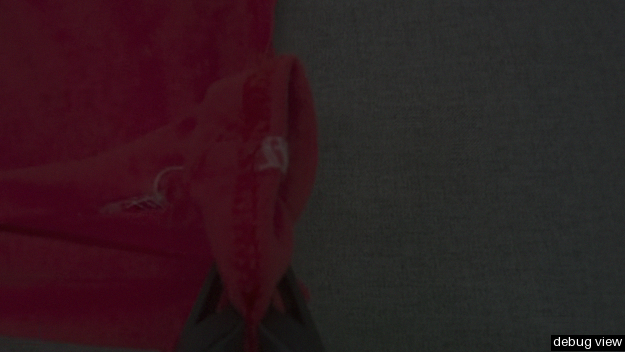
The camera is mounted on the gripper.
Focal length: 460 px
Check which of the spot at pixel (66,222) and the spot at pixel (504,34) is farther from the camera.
spot at pixel (504,34)
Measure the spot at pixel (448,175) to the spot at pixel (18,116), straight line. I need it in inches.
6.8
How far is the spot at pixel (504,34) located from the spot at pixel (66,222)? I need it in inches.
7.2
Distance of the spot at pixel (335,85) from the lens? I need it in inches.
7.4
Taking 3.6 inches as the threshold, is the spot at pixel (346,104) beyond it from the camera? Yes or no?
Yes
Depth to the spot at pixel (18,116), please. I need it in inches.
6.9
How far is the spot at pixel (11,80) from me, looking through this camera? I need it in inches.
7.1
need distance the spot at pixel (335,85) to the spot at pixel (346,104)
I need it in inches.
0.4
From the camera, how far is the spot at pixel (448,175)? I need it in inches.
6.8
